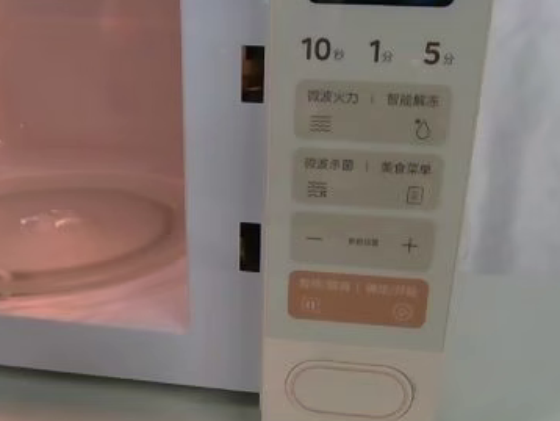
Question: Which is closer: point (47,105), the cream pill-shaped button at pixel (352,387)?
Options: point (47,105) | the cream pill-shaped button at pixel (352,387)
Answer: the cream pill-shaped button at pixel (352,387)

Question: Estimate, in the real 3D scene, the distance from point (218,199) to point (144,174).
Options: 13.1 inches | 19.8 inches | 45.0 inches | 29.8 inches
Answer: 13.1 inches

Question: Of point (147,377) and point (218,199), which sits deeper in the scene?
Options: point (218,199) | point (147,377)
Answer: point (147,377)

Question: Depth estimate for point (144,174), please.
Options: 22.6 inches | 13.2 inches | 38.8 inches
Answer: 22.6 inches

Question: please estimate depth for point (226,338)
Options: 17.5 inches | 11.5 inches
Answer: 11.5 inches

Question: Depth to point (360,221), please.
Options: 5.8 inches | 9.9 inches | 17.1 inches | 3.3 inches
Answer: 9.9 inches

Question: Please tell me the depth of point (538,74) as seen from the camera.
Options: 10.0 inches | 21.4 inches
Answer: 21.4 inches

